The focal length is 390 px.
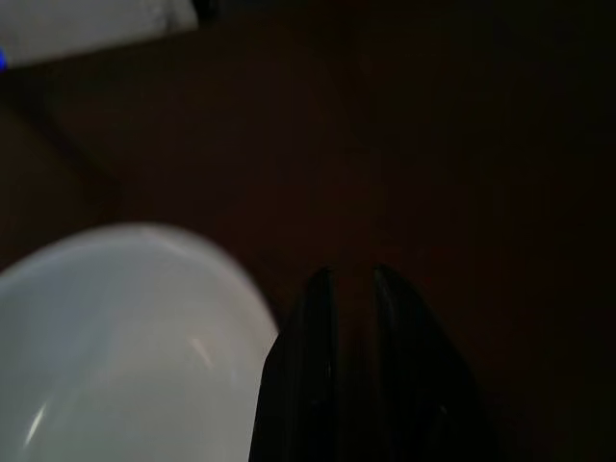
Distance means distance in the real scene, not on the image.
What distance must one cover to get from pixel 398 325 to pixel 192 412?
0.308 ft

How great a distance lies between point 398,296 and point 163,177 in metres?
0.187

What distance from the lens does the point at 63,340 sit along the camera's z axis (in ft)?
0.516

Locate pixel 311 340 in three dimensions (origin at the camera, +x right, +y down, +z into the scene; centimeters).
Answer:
(0.0, 2.2, 7.4)

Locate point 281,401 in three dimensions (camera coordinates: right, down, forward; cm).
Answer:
(-0.5, 2.9, 6.4)

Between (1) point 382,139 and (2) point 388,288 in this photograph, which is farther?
(1) point 382,139

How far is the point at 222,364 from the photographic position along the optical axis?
0.141 meters

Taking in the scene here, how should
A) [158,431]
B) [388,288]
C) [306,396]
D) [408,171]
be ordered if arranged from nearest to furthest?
[306,396]
[388,288]
[158,431]
[408,171]

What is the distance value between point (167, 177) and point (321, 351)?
0.620 feet

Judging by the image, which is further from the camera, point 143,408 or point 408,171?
point 408,171

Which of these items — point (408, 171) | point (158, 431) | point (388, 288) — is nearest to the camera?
point (388, 288)

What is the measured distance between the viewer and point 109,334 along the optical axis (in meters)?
0.157

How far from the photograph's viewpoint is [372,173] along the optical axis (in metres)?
0.200

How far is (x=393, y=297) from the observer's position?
8.6cm

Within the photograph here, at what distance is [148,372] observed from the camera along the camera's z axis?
0.453 ft

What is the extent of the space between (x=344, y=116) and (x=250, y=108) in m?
0.066

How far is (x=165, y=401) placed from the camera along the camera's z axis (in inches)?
5.32

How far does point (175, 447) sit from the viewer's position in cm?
13.0

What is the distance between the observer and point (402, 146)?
0.208m

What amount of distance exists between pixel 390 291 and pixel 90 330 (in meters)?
0.131

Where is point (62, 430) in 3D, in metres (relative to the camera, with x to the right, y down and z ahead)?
(-0.095, 0.079, 0.148)

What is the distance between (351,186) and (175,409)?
0.125 metres
